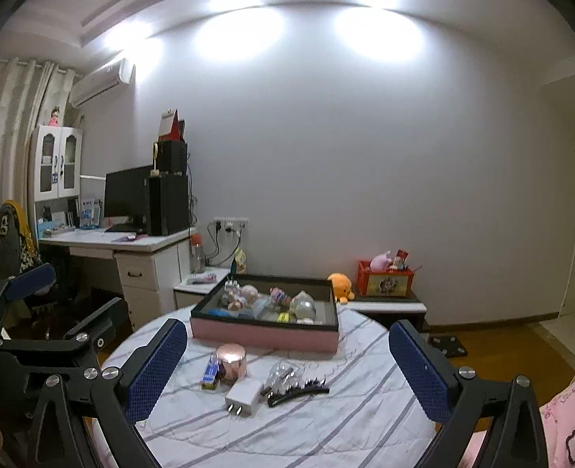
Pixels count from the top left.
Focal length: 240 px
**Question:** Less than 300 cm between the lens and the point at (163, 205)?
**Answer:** yes

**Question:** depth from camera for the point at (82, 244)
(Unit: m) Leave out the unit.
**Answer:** 1.148

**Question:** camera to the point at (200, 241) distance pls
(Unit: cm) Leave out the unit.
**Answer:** 151.5

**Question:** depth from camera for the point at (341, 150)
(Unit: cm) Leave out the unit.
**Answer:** 142.8

